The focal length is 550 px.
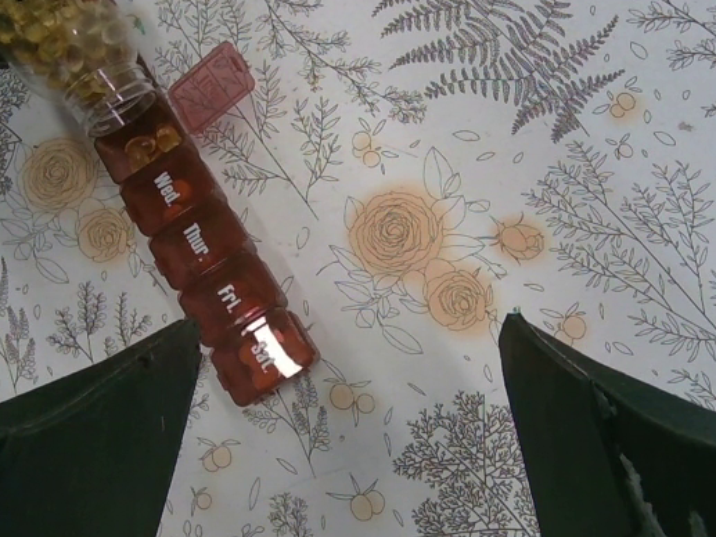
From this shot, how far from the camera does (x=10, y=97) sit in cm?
27.9

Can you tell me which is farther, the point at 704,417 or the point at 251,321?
the point at 251,321

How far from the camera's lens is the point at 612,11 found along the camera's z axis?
0.26 metres

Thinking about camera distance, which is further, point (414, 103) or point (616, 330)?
point (414, 103)

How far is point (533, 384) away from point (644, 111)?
18.6 centimetres

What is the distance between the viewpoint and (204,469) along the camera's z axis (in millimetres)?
242

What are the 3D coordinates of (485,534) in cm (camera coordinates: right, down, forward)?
(5.3, 11.2, 22.8)

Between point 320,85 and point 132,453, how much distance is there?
0.21 m

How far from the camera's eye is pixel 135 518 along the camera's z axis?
0.11m

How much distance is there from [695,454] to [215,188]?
0.690 feet

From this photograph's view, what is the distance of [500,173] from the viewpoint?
25.2 centimetres

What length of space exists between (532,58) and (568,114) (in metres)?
0.03

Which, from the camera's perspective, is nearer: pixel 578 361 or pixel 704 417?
pixel 704 417

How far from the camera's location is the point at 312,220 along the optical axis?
25.5cm

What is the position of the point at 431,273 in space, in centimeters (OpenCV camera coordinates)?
(3.3, 0.2, 24.7)

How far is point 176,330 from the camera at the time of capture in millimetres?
134

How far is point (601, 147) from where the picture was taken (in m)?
0.25

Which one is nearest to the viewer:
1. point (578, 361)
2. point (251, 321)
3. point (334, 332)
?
point (578, 361)

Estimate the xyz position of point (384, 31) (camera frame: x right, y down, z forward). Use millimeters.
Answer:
(13, -118, 268)

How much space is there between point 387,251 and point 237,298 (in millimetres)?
71

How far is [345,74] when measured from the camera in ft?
0.87

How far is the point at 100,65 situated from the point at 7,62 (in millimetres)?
41

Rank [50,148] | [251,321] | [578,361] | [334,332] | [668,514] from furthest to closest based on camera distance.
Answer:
[50,148]
[334,332]
[251,321]
[578,361]
[668,514]
